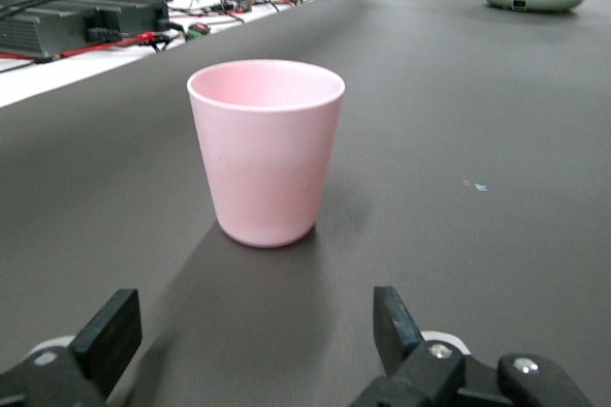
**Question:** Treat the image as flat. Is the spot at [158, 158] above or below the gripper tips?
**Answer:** above

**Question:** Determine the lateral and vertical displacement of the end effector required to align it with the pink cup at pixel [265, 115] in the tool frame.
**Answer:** right 0.3 centimetres, then up 8.2 centimetres

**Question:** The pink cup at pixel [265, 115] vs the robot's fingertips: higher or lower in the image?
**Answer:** higher

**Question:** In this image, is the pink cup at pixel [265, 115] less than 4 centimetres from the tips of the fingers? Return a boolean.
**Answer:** false

